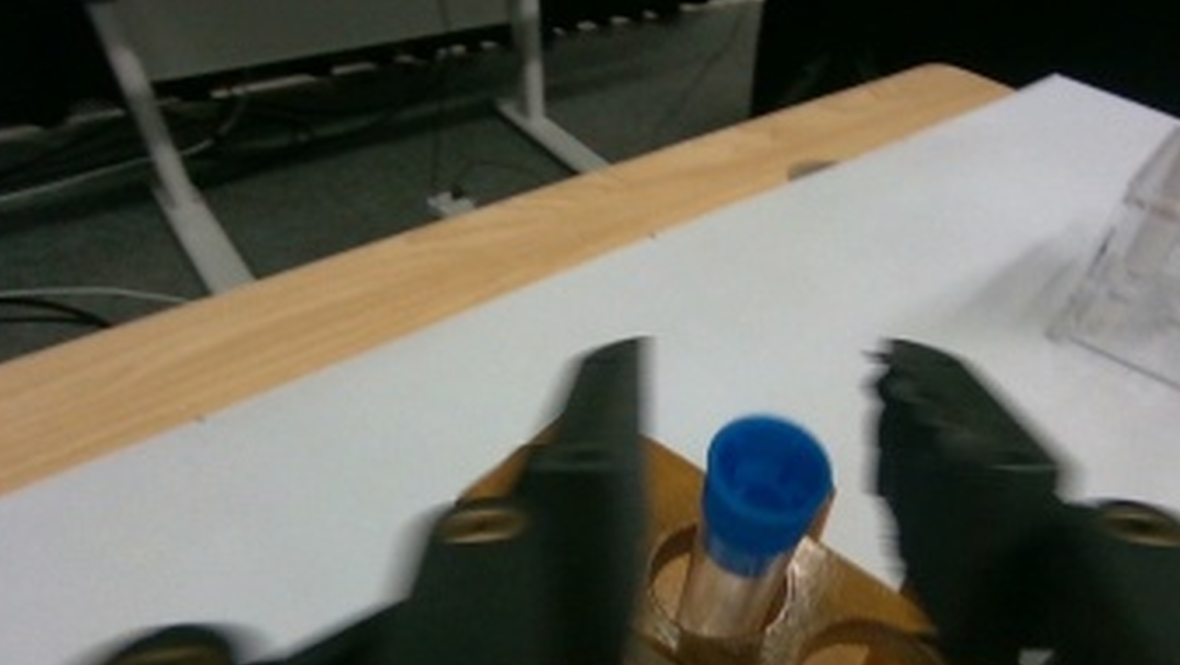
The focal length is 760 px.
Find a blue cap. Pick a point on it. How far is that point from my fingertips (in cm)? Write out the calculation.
Where the fingertips would meet: pixel (757, 429), depth ≈ 11.4 cm
Blue cap: pixel (768, 477), depth ≈ 10.0 cm
Ahead = object depth − fingertip depth = 10.0 − 11.4 = -1.4 cm
Right of the fingertips ≈ 0.0 cm
Down from the fingertips ≈ 0.5 cm
Total distance = √(ahead² + right² + down²) = √((-1.4)² + 0.0² + 0.5²) = 1.5 cm
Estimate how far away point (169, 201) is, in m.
1.402
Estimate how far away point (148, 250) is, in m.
1.347
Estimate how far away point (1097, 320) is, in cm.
31.5
